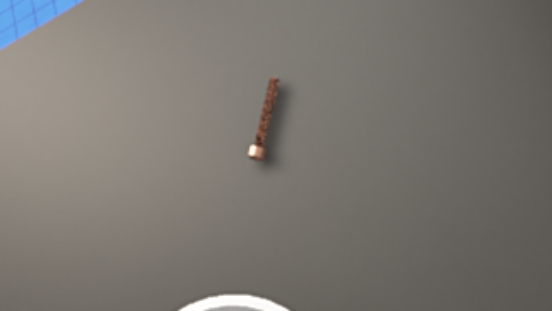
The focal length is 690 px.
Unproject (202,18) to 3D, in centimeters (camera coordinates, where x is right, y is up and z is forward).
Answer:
(-3.1, 5.9, 30.5)

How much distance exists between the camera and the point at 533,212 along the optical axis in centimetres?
21.1

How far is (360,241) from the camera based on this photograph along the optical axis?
23.5 centimetres

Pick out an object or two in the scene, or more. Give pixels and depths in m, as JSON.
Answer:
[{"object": "bolt", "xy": [263, 122], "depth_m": 0.265}]

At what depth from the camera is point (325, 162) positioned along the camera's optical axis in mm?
252

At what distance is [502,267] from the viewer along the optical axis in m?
0.209

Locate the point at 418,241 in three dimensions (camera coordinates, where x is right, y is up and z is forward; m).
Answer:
(0.048, -0.029, 0.225)

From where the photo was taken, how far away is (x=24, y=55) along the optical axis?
34.6 centimetres

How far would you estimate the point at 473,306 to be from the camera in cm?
20.9

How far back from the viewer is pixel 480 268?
212 mm

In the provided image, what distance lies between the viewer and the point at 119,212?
0.939ft
